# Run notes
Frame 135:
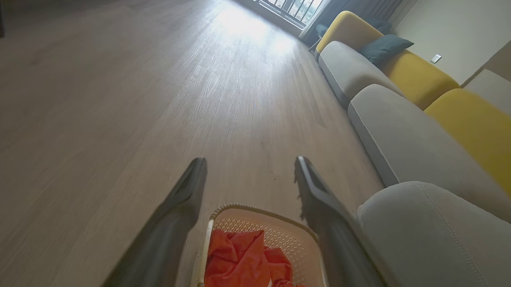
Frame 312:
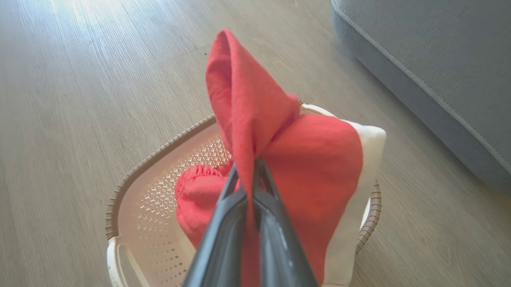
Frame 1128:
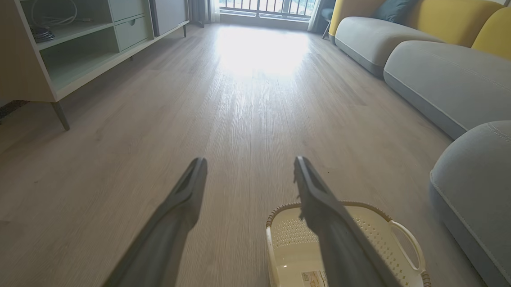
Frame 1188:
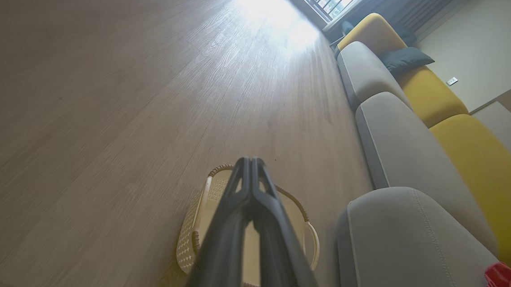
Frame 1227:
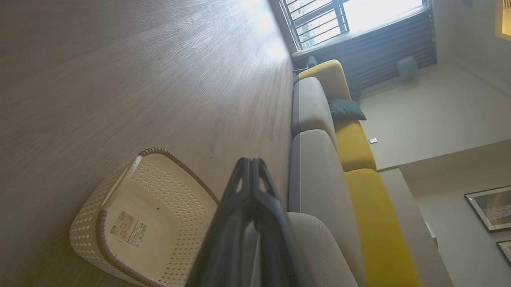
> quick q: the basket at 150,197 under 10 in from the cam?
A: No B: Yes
A
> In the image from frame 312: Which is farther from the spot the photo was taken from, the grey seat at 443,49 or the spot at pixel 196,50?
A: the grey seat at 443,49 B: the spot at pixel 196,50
B
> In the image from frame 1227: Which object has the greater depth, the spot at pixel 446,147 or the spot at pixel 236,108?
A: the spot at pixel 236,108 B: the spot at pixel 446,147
B
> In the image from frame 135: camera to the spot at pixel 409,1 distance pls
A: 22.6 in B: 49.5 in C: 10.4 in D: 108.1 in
D
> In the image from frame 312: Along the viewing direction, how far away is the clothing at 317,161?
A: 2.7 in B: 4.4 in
B
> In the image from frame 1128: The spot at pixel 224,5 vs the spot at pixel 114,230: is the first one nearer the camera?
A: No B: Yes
A
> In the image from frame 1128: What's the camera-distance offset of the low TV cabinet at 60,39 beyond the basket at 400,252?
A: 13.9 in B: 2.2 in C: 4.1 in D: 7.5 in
A
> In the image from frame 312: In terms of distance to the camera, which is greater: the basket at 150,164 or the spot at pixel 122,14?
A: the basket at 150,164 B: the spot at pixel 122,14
B
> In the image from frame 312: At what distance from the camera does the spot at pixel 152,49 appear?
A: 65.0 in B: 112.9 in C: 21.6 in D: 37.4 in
C
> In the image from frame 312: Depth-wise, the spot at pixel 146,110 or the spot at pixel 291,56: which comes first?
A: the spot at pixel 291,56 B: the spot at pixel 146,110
B
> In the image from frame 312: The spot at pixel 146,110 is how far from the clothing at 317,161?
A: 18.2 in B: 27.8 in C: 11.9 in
A
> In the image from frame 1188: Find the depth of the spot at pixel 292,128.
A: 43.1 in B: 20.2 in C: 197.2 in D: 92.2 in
A
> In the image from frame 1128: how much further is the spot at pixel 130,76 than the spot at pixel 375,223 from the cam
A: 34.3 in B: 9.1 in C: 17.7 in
A
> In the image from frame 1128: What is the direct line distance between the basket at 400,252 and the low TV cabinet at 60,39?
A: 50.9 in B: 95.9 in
A
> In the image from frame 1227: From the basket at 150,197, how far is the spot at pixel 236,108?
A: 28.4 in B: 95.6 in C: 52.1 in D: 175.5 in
A
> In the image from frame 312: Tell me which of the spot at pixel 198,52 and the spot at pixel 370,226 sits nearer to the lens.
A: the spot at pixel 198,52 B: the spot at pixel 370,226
B
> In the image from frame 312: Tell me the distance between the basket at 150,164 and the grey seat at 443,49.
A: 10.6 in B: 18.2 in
B
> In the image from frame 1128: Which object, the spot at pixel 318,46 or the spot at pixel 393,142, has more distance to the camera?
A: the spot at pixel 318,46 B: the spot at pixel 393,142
A
